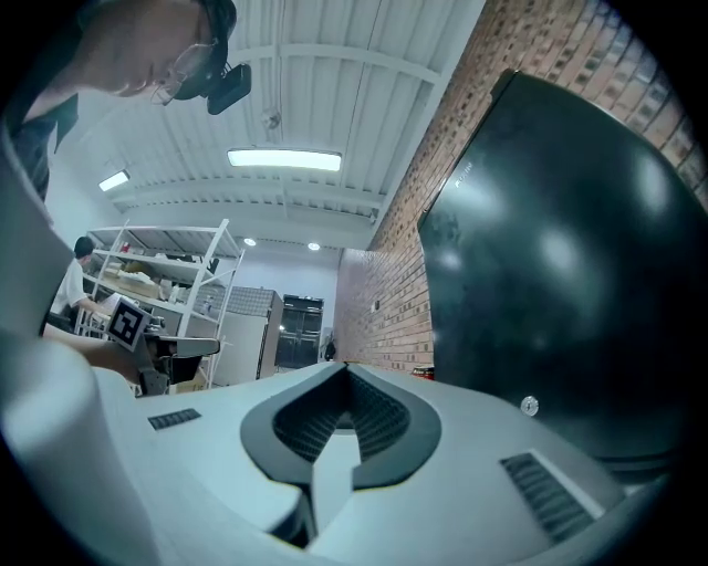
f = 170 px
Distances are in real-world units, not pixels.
point (427, 346)–point (350, 336) distance	2.3 m
far object point (216, 377) vs point (207, 371)	point (216, 377)
straight-line distance point (312, 283) to point (216, 377)	4.0 m
deeper of point (427, 346) and point (312, 283)	point (312, 283)
camera range to point (318, 184)	2.1 m
point (373, 174) camera depth	1.9 m
